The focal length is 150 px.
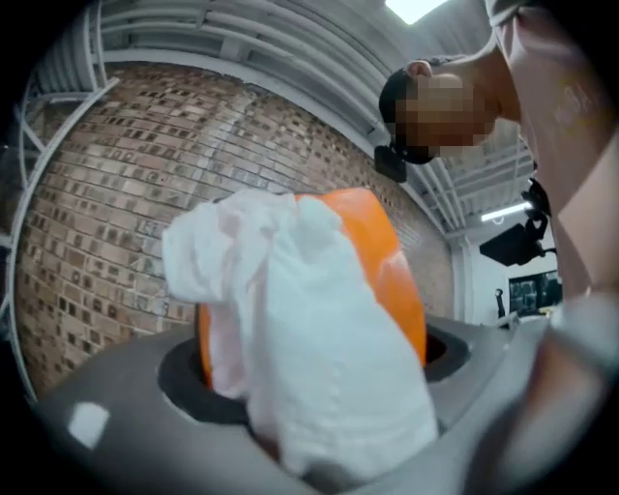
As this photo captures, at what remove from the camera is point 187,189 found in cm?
40.8

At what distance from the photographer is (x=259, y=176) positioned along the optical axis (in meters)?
0.578

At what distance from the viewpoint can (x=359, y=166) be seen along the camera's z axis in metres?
1.026

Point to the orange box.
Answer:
(392, 262)

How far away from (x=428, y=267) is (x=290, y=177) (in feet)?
6.312

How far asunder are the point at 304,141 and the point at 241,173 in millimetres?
463

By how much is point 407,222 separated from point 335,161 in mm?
1018

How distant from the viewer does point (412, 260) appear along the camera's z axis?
4.173 ft

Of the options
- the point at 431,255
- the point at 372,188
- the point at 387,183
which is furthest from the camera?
the point at 431,255

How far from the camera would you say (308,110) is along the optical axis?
836mm

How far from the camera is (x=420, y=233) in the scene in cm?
154.3

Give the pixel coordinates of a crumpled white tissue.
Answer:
(301, 339)

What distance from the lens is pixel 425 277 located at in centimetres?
142.6

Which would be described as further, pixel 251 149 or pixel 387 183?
pixel 387 183

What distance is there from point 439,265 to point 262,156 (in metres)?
2.755

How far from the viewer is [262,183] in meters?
0.581

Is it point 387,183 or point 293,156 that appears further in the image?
point 387,183

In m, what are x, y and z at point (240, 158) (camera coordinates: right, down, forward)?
(-0.319, -0.384, 0.537)

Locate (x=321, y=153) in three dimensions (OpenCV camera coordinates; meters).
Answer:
(0.050, -0.584, 0.821)
